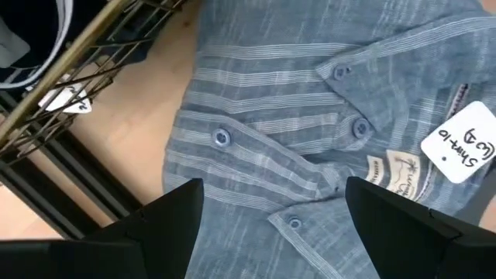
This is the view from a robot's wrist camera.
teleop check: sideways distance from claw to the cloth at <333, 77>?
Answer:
right 4.0 cm
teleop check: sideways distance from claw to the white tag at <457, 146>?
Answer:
right 12.8 cm
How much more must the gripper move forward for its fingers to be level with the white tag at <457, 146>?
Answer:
5.8 cm
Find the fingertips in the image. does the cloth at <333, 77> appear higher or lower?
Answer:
higher
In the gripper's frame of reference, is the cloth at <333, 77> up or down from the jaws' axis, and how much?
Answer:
up 4.0 cm
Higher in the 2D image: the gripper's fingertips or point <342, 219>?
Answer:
the gripper's fingertips
